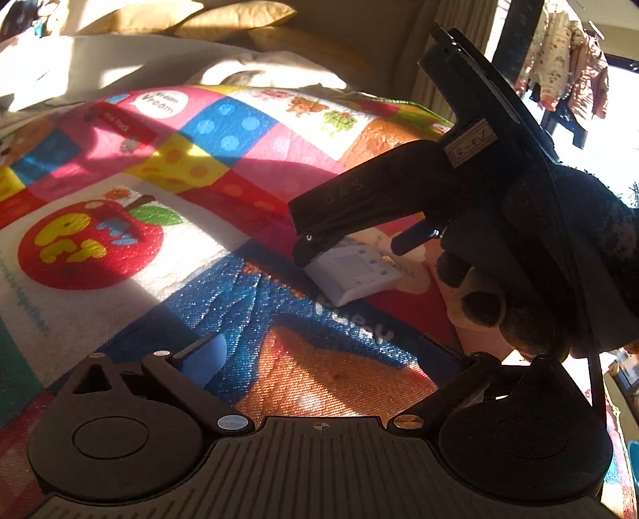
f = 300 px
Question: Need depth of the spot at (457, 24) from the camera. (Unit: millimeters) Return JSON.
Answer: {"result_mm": 642}

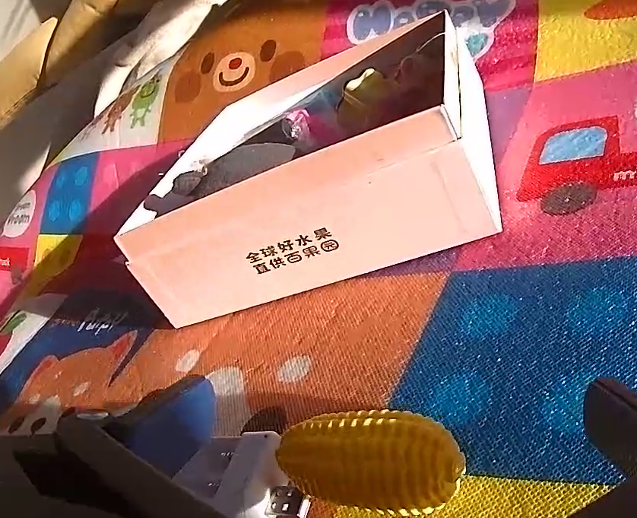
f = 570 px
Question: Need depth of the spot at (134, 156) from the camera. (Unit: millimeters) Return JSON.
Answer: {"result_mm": 599}

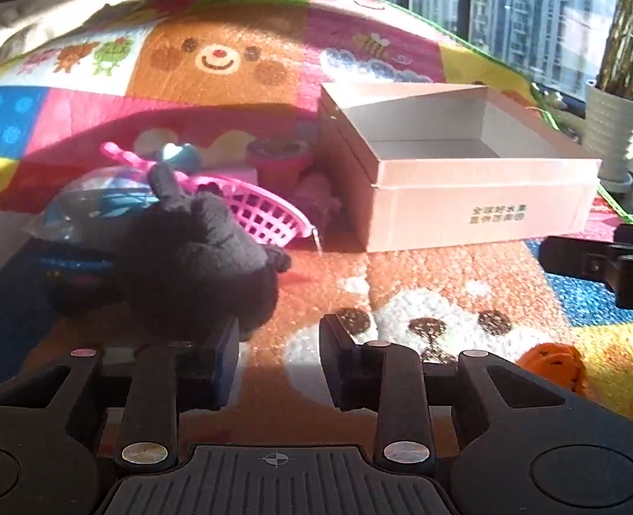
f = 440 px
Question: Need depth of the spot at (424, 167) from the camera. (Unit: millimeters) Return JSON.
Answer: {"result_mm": 277}

